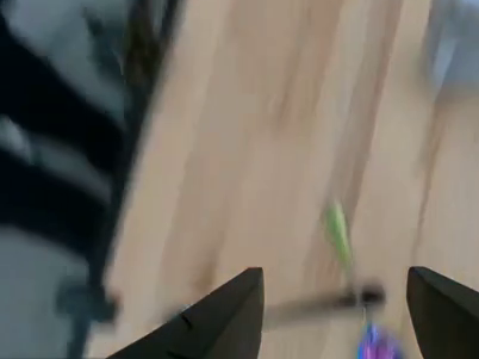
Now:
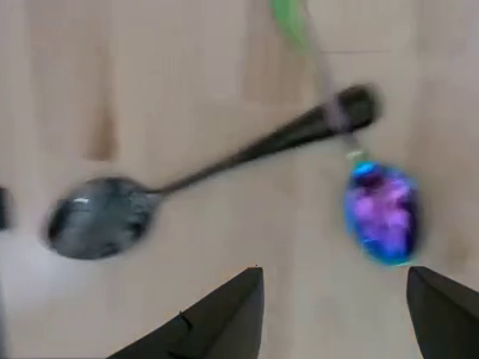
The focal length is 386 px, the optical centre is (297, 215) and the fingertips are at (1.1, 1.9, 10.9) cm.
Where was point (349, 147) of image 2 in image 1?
[363, 315]
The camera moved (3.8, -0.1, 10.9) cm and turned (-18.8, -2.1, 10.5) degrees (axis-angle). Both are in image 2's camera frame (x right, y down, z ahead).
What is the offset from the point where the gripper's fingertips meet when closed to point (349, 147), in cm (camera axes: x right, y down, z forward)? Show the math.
In image 1: (363, 315)
Lens distortion: small
With the camera's turn undone = (363, 315) rotated by (18.8, 2.1, -10.5) degrees = (381, 172)
Shift in x = 381 - 349 = 32 px
Pixels from centre = 381 - 297 = 84 px
Depth = (focal length * move right - pixels from centre * move ahead) / shift = (386 * 3.8 - 84 * 10.9) / 32 = (1466.8 - 915.6) / 32 = 551.2 / 32 = 17.2 cm
Right of the camera = (x - centre x) * depth / focal length = (349 - 297) * 17.2 / 386 = 2.3 cm
Down from the camera = (y - centre y) * depth / focal length = (147 - 215) * 17.2 / 386 = -3.0 cm
From the fingertips = (right, down, depth) - fingertips = (2.3, -3.0, 17.2) - (1.1, 1.9, 10.9) = (1.2, -4.9, 6.3) cm
If I closed now, would that point be between the fingertips? no
